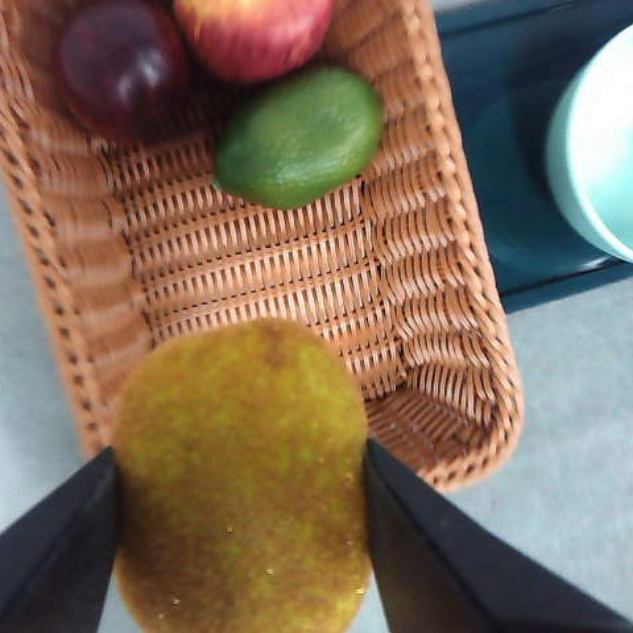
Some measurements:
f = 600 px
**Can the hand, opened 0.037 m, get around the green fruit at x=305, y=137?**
No.

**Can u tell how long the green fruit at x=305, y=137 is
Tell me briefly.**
around 0.08 m

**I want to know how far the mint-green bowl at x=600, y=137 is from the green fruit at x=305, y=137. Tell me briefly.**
About 0.18 m apart.

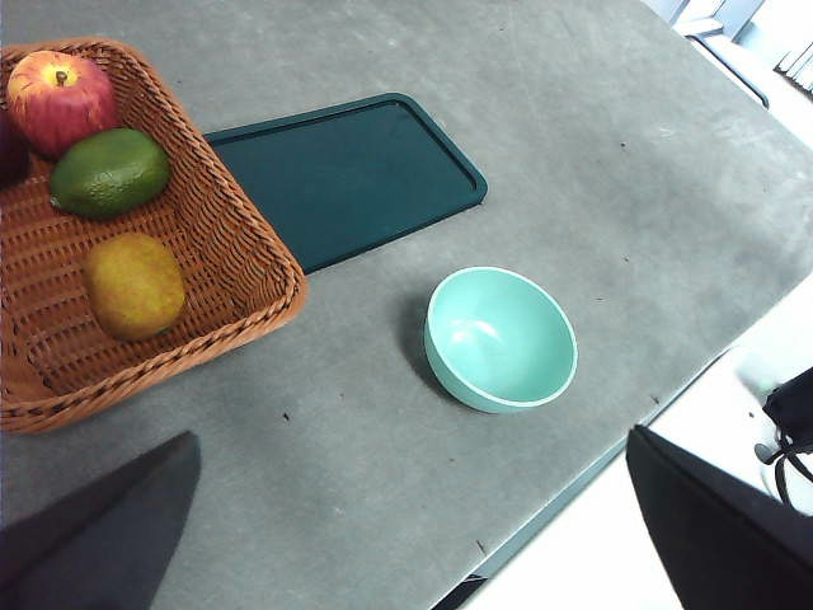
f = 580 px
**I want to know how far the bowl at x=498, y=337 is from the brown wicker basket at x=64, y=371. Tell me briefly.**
About 0.31 m apart.

